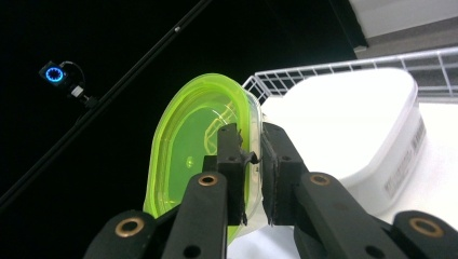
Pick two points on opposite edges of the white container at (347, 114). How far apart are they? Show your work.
True size: about 12.8 cm
Edges: (302, 81), (415, 162)
Size in the image = sqrt((415 - 302)^2 + (162 - 81)^2) = 139 px
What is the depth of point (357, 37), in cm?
171.5
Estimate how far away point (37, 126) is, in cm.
93.8
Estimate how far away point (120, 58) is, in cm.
103.8
